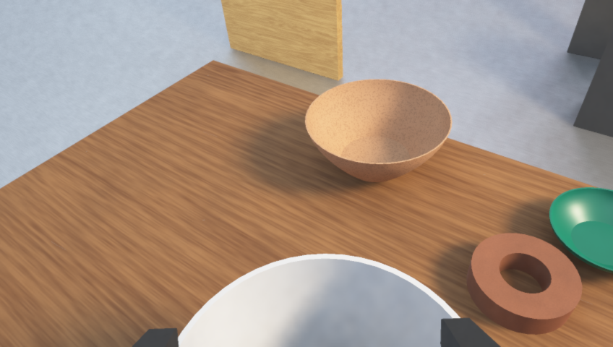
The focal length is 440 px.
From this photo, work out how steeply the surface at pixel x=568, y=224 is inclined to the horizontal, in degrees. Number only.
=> 32
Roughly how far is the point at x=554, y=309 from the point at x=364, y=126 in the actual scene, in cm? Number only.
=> 22.7
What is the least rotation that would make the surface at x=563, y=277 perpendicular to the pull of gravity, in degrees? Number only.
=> 0
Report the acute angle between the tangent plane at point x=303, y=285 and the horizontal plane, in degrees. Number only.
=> 86
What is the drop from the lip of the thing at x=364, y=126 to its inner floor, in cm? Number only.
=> 4.6
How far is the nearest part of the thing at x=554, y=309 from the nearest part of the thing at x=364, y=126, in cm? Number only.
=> 7.4
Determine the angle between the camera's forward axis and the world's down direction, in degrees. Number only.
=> 48
